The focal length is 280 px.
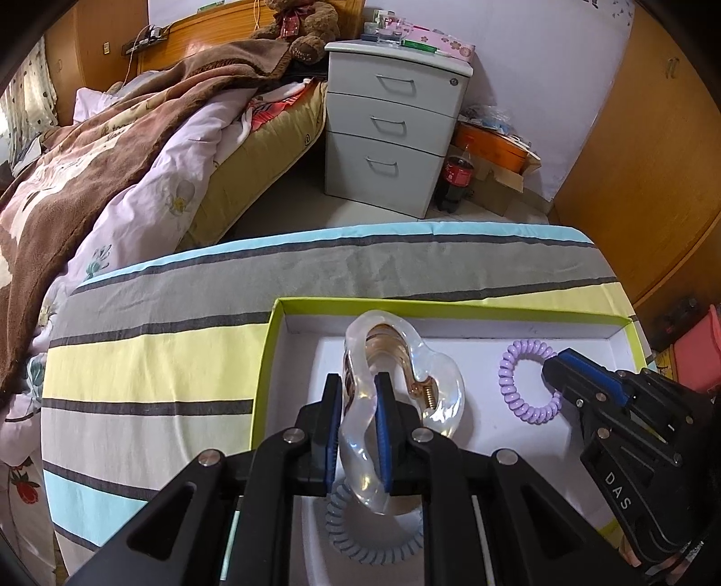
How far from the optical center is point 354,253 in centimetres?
18.5

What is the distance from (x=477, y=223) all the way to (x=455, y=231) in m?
0.030

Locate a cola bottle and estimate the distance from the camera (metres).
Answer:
[457,176], 0.835 metres

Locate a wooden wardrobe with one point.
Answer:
(653, 180)

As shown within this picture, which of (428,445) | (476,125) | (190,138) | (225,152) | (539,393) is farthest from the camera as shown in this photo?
(476,125)

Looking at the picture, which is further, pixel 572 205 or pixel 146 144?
pixel 572 205

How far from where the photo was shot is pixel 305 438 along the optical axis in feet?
0.244

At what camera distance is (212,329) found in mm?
149

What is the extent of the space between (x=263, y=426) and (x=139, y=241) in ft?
1.125

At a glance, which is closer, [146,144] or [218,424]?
[218,424]

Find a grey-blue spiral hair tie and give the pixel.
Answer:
[360, 548]

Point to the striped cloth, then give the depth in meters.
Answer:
(180, 293), 0.158 meters

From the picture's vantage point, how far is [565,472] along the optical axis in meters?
0.117

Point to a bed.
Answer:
[112, 180]

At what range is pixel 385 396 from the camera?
9.5cm

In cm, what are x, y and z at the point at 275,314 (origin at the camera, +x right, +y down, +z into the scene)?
(-3.7, 0.2, 12.4)

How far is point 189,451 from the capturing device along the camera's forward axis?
11.2cm

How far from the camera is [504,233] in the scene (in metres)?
0.217

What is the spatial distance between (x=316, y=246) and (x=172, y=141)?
424 millimetres

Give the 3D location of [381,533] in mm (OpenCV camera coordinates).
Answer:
(12, 107, 101)

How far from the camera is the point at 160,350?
137mm

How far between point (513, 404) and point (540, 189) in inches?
54.39

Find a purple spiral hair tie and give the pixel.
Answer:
(517, 401)
